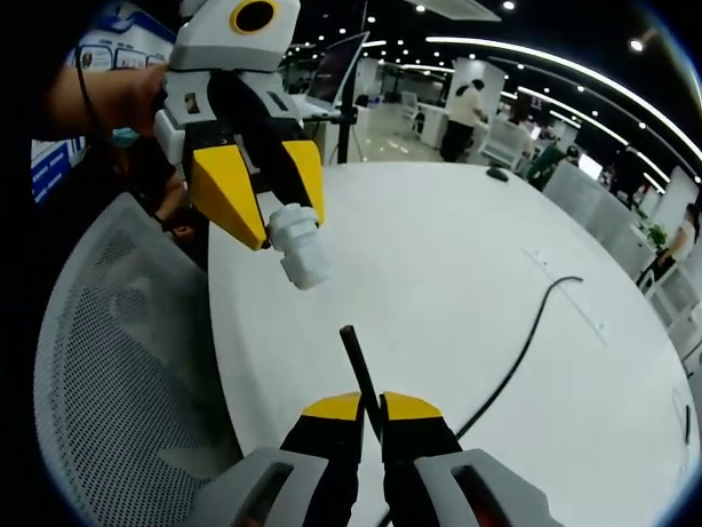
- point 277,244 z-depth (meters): 0.091
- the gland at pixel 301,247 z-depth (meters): 0.089
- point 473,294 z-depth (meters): 0.324
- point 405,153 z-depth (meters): 3.273
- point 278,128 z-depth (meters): 0.113
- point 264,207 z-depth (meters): 0.441
